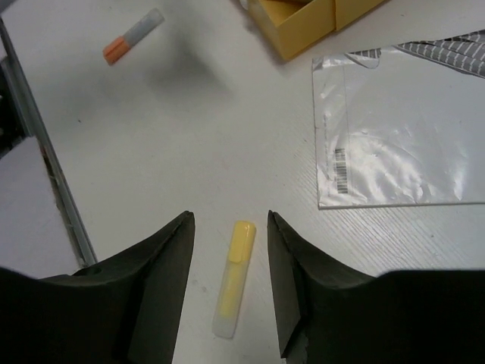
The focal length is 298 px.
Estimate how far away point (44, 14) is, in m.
0.604
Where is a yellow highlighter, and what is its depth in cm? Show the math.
Location: (233, 277)
Opposite edges: (221, 337), (246, 221)
Span in the image = √((246 − 221)² + (337 − 221)²) = 119 px
Real span ≈ 12.2 cm
Distance from the camera = focal length × real span ÷ span in the image = 298 × 12.2 ÷ 119 = 30.6 cm
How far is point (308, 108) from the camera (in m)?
0.353
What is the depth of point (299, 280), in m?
0.076
